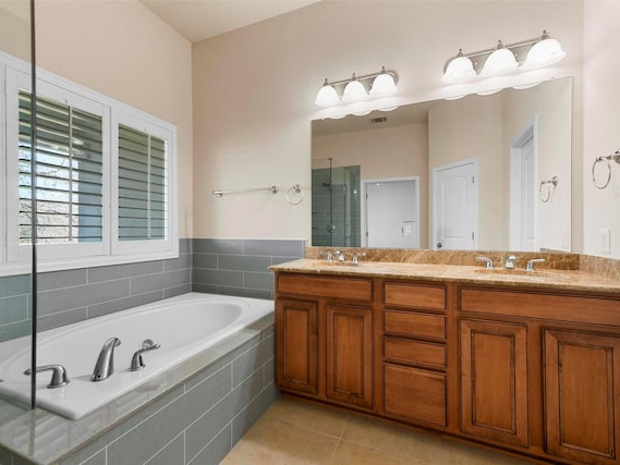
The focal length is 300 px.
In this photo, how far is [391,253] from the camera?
6.90ft

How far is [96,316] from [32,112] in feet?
4.62

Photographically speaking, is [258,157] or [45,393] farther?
[258,157]

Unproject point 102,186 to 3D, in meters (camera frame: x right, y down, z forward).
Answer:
(-1.40, -0.31, 2.00)

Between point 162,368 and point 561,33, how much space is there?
2724mm

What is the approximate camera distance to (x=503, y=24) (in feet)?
5.91

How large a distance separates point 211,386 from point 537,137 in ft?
7.42

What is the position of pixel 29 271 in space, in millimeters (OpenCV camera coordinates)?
(-1093, 153, 1154)

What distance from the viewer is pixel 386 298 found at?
5.27ft

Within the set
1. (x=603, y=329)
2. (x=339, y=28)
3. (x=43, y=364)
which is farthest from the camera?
(x=339, y=28)

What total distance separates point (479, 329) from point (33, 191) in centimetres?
192

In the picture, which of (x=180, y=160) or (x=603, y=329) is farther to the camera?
(x=180, y=160)

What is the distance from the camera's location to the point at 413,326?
5.08 feet

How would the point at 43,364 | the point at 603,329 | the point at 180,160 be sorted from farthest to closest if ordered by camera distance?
1. the point at 180,160
2. the point at 43,364
3. the point at 603,329

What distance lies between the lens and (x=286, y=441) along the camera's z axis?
159 cm

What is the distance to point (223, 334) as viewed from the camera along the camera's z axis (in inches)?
64.8

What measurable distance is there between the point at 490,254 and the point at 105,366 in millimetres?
2125

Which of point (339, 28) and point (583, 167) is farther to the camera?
point (339, 28)

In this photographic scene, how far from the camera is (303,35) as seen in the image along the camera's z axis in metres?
2.35

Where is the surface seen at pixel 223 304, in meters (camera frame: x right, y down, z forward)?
(-0.68, 0.57, 2.34)

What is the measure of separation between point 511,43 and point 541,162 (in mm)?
751

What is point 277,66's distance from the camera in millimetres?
2451

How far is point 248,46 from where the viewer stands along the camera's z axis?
2.57 m
